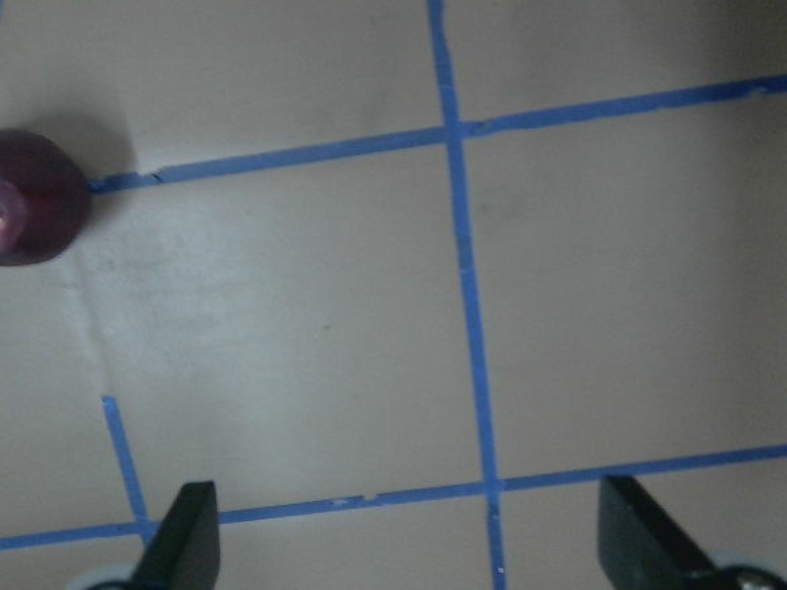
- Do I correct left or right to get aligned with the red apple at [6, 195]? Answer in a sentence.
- The side of the gripper that the red apple at [6, 195] is on is the left.
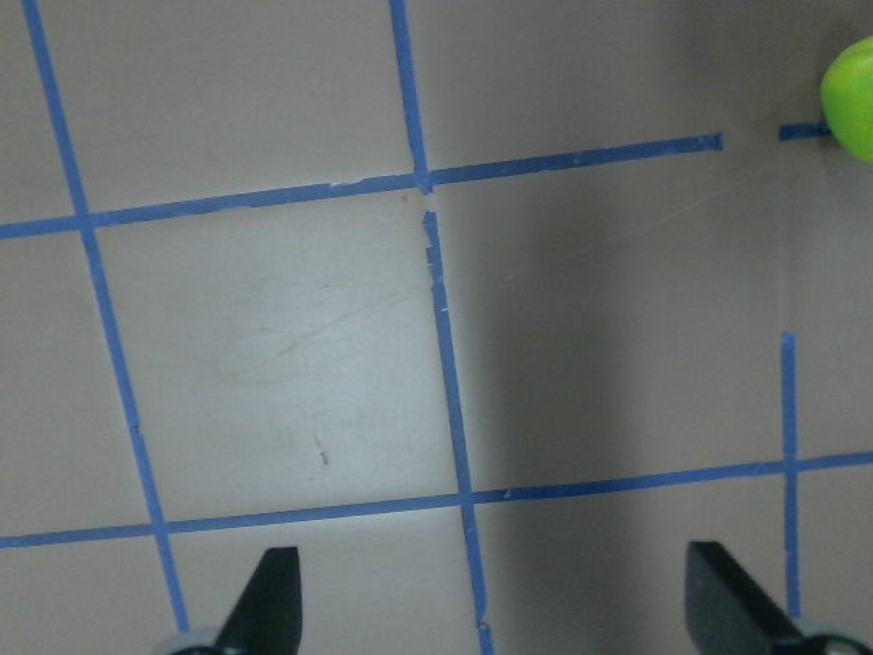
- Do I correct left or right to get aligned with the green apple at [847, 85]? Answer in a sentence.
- The side of the gripper that the green apple at [847, 85] is on is the right.
